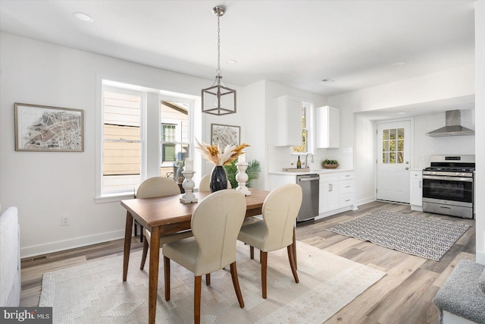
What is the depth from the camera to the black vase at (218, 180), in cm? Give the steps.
Edge pixels: (218, 165), (218, 190)
Real span across the line of sight ≈ 24.2 cm
Apparent span = 190 − 165 = 25 px
Focal length ≈ 240 px
Depth = focal length × real span ÷ apparent span = 240 × 24.2 ÷ 25 = 232.3 cm
